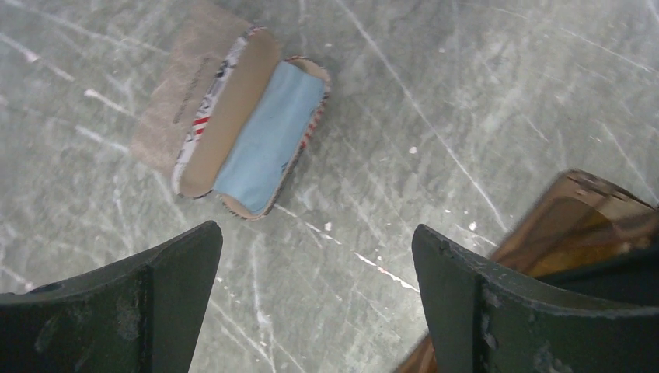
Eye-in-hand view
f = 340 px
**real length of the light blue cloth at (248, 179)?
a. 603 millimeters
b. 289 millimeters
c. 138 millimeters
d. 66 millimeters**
c.

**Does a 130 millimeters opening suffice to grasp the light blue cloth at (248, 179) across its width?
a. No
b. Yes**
b.

